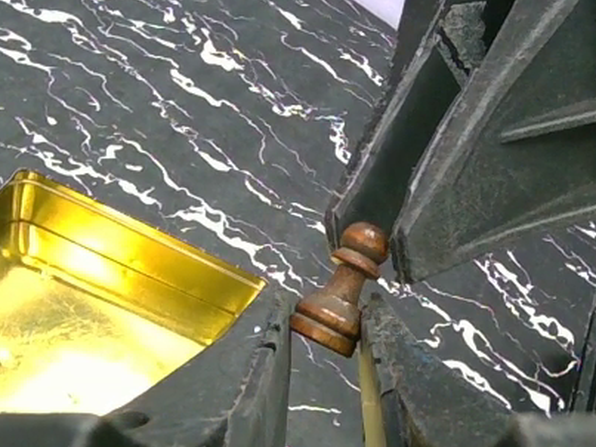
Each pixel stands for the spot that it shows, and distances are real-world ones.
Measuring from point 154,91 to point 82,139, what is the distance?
0.085 meters

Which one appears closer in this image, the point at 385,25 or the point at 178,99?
the point at 178,99

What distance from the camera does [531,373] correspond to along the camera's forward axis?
49.8 centimetres

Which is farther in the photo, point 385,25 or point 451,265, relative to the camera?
point 385,25

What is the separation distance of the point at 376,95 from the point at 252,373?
1.923 feet

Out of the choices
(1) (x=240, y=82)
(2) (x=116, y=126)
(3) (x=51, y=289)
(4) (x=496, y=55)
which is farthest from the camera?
(1) (x=240, y=82)

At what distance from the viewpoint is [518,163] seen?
0.451 ft

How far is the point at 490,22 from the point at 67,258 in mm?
317

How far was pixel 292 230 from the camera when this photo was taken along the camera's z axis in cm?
49.7

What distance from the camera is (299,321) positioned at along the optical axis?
0.422 ft

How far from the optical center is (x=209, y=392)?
3.34 inches

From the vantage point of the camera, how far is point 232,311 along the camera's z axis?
41.5cm

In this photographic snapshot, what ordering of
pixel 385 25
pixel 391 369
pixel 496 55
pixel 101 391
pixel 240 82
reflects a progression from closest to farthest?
pixel 391 369 < pixel 496 55 < pixel 101 391 < pixel 240 82 < pixel 385 25

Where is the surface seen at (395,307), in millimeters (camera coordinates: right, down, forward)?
(75, 64, 488)

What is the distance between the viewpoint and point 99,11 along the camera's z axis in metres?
0.570

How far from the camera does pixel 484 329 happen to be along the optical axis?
0.508m

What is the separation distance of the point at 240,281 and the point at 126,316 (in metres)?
0.073

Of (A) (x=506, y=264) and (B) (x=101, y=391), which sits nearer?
(B) (x=101, y=391)

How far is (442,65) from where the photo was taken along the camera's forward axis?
153 millimetres

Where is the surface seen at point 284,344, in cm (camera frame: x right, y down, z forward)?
(-0.2, 2.0, 10.5)

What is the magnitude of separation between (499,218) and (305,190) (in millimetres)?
395

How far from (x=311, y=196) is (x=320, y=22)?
0.845 feet

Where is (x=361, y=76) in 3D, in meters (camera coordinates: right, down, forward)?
(0.067, -0.152, 0.661)
